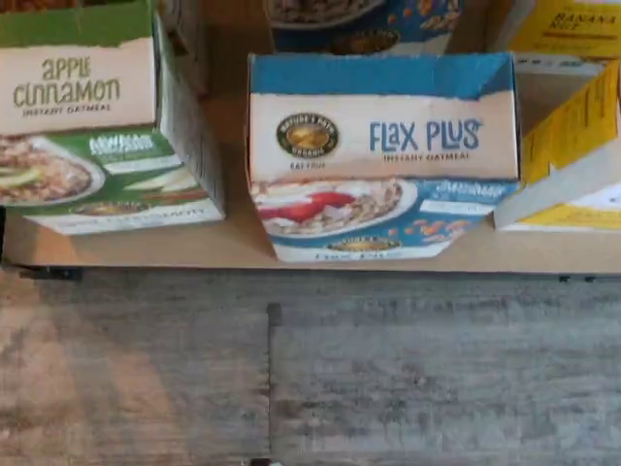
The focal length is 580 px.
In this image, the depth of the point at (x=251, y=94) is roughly 27.1 centimetres.
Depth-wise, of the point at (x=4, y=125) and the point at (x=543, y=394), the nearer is the point at (x=4, y=125).
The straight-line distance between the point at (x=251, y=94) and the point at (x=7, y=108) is 11.1 centimetres.
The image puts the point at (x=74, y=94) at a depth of 26.9 centimetres.
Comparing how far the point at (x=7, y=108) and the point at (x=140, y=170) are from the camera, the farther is the point at (x=140, y=170).
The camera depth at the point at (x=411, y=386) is 52.6 centimetres.
